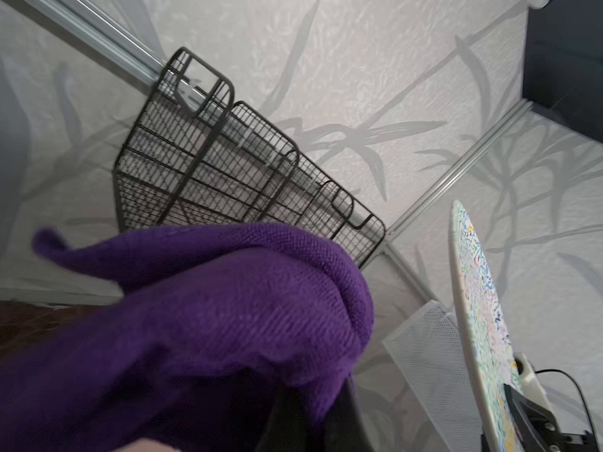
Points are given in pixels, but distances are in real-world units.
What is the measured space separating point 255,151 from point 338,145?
204 mm

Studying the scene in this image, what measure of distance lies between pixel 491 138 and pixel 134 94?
2.938 ft

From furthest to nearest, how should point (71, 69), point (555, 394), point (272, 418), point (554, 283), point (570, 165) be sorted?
point (570, 165) → point (554, 283) → point (555, 394) → point (71, 69) → point (272, 418)

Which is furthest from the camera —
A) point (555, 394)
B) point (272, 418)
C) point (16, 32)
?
point (555, 394)

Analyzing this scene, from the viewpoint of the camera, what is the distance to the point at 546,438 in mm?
247

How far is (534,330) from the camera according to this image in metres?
0.591

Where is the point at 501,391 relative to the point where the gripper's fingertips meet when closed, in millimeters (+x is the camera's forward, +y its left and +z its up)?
(138, -187, -98)

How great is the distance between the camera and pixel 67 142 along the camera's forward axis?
33.2 centimetres

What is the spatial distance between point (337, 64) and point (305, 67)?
60 mm

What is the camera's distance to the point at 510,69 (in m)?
0.606

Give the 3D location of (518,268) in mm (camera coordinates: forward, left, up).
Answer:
(641, -575, -105)

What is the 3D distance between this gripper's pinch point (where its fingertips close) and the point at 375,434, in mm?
870

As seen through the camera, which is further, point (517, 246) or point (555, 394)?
point (517, 246)

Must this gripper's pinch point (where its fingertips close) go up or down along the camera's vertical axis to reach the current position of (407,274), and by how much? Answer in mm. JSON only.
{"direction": "down", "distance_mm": 96}

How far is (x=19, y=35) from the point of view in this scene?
10.21 inches

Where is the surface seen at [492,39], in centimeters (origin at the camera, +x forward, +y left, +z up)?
(51.9, -40.9, 37.5)

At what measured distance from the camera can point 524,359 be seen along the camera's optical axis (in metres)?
0.312

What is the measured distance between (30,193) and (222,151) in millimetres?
247

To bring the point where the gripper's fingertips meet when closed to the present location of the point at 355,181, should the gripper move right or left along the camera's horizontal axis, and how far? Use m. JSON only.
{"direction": "right", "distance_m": 0.132}

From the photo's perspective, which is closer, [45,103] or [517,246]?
[45,103]

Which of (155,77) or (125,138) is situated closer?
(155,77)

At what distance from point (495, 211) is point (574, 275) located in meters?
0.221

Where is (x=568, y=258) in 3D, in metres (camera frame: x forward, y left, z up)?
(0.585, -0.655, -0.074)

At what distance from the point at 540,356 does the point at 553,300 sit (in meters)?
0.128

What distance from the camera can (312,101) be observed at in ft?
1.442

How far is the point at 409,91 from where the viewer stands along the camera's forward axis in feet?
1.702

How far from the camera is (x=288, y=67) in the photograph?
38.6 cm
